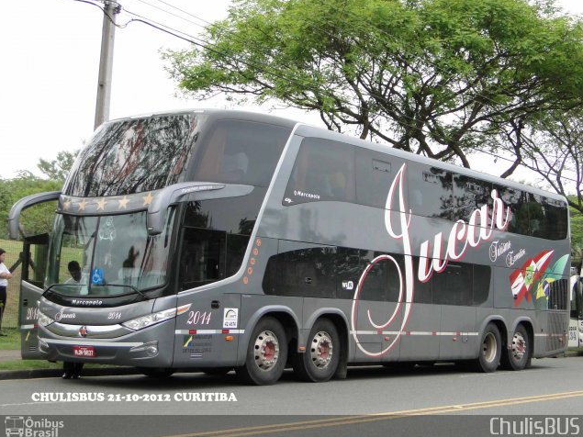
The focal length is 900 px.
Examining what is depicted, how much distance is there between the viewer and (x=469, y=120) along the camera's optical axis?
2797 cm

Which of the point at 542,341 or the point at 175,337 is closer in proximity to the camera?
the point at 175,337

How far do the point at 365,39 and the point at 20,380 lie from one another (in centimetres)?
1490

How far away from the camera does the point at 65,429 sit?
353 inches

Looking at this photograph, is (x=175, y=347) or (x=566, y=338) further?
(x=566, y=338)

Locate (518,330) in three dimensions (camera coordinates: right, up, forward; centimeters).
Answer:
(550, -270, 2176)

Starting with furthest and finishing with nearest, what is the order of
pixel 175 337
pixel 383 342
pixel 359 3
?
pixel 359 3
pixel 383 342
pixel 175 337

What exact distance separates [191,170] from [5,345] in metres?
6.81

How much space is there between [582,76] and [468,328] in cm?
1030

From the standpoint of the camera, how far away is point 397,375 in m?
18.6

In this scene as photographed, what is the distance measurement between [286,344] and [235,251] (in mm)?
2031

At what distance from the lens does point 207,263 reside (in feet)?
44.3

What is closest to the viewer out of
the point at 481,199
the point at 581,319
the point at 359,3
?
the point at 481,199

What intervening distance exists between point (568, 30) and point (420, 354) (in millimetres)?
12217

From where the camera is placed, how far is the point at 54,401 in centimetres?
1109

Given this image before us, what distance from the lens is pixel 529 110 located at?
28641mm

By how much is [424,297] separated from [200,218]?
254 inches

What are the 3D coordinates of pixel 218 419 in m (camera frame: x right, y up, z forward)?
(-0.82, -2.24, 10.04)

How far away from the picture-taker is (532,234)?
2233cm

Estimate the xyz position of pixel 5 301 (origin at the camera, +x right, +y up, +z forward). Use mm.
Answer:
(-6196, -1797, 19405)

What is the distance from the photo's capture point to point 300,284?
15.1m

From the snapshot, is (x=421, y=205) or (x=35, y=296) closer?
(x=35, y=296)

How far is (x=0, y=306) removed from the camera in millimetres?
19108
